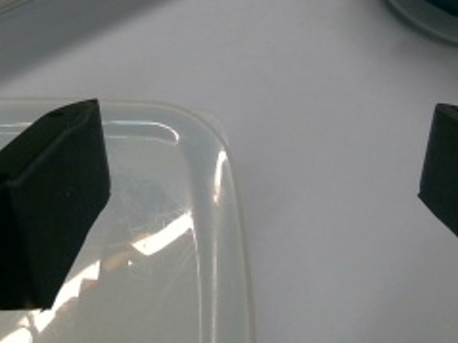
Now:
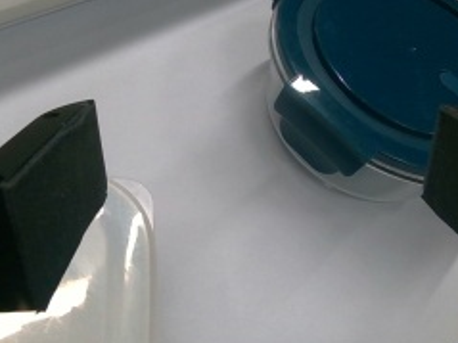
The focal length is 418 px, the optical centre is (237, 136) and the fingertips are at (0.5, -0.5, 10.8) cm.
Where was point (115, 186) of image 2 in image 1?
[194, 117]
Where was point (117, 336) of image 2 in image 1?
[212, 249]
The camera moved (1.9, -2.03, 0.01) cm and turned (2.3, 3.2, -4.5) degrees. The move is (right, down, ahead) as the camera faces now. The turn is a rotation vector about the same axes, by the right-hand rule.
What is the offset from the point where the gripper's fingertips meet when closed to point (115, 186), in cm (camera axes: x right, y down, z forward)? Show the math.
Match in image 1: (194, 117)
Lens distortion: small
Without the rotation = (194, 117) rotated by (-2.3, -3.2, 4.5) degrees = (171, 129)
Shift in y = 129 − 186 = -57 px
Pixels from centre = 129 − 136 = -7 px
Depth = (focal length × move down − pixels from centre × move ahead) ÷ shift = (418 × (-2.03) − (-7) × 0.01) ÷ (-57) = (-848.54 − (-0.07)) ÷ (-57) = -848.47 ÷ (-57) = 14.9 cm
Right of the camera = (x − centre x) × depth ÷ focal length = (115 − 237) × 14.9 ÷ 418 = -4.3 cm
Down from the camera = (y − centre y) × depth ÷ focal length = (186 − 136) × 14.9 ÷ 418 = 1.8 cm
Offset = (right, down, depth) − fingertips = (-4.3, 1.8, 14.9) − (0.5, -0.5, 10.8) = (-4.8, 2.3, 4.1) cm
If I closed now, would that point be between the fingertips? no
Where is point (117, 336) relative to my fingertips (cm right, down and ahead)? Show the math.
Match in image 1: (212, 249)
Lens distortion: small
Without the rotation = (212, 249) rotated by (-2.3, -3.2, 4.5) degrees = (178, 265)
Shift in y = 265 − 336 = -71 px
Pixels from centre = 265 − 136 = 129 px
Depth = (focal length × move down − pixels from centre × move ahead) ÷ shift = (418 × (-2.03) − 129 × 0.01) ÷ (-71) = (-848.54 − 1.29) ÷ (-71) = -849.83 ÷ (-71) = 12.0 cm
Right of the camera = (x − centre x) × depth ÷ focal length = (117 − 237) × 12.0 ÷ 418 = -3.4 cm
Down from the camera = (y − centre y) × depth ÷ focal length = (336 − 136) × 12.0 ÷ 418 = 5.7 cm
Offset = (right, down, depth) − fingertips = (-3.4, 5.7, 12.0) − (0.5, -0.5, 10.8) = (-3.9, 6.2, 1.2) cm
If I closed now, would that point be between the fingertips? no
